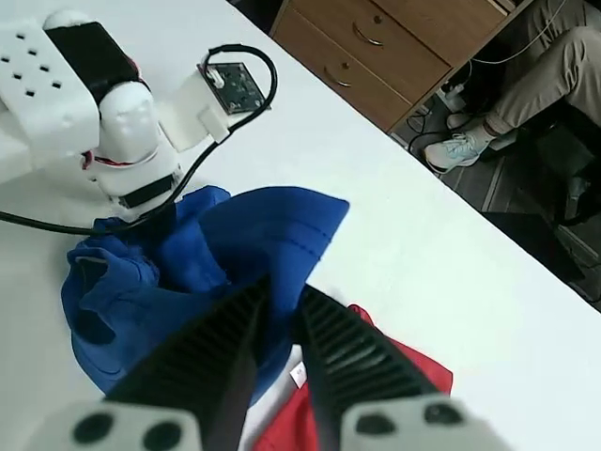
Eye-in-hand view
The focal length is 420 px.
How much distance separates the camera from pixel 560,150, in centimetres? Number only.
190

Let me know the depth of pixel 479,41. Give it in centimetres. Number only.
122

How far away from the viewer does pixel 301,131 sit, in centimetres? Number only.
48

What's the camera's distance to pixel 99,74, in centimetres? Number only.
17

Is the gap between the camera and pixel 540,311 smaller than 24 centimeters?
No

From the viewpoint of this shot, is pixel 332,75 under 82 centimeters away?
No

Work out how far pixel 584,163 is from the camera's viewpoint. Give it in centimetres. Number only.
186

